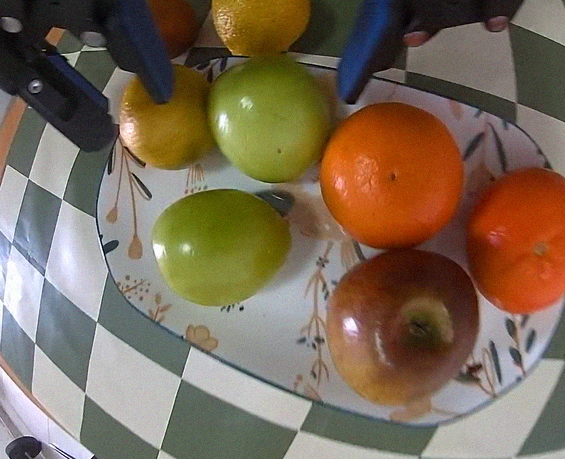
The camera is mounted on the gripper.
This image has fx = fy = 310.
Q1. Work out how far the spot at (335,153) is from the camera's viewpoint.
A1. The spot at (335,153) is at a depth of 115 millimeters.

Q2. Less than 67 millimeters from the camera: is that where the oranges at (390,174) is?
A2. no

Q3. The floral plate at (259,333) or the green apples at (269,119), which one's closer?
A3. Between the green apples at (269,119) and the floral plate at (259,333), the lens is nearest to the green apples.

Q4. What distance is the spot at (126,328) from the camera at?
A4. The distance from the camera to the spot at (126,328) is 182 millimeters.

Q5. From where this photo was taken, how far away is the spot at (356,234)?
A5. The camera sees the spot at (356,234) at a depth of 117 millimeters.

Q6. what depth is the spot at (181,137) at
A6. The spot at (181,137) sits 129 millimeters from the camera.

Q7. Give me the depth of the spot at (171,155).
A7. From the viewpoint of this photo, the spot at (171,155) is 133 millimeters away.

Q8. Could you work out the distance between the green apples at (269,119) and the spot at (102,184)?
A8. The segment joining the green apples at (269,119) and the spot at (102,184) has a length of 119 millimeters.

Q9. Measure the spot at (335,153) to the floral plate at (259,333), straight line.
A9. Straight-line distance, the spot at (335,153) to the floral plate at (259,333): 94 millimeters.

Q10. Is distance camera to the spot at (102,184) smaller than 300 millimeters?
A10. yes

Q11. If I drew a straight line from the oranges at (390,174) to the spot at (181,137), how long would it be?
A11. The real-world distance between the oranges at (390,174) and the spot at (181,137) is approximately 92 millimeters.

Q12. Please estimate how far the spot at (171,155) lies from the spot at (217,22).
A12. The vector from the spot at (171,155) to the spot at (217,22) has a length of 87 millimeters.

